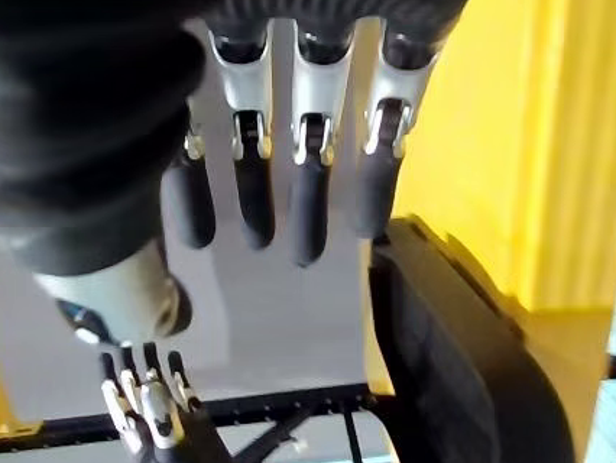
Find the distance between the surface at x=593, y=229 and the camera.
20.7 cm.
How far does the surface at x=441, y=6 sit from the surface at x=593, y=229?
15.3 cm.
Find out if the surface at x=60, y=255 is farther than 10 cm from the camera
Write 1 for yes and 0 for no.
0
